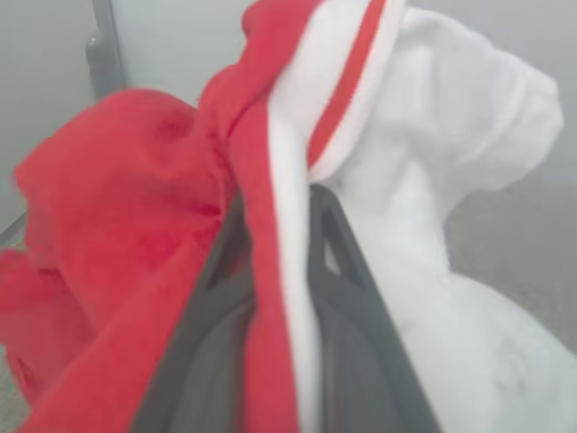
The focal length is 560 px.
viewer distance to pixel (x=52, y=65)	686 mm
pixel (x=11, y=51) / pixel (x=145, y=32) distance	181 mm
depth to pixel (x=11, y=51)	619 mm
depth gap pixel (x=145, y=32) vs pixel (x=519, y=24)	253 mm
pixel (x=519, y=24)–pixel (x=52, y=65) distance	544 mm
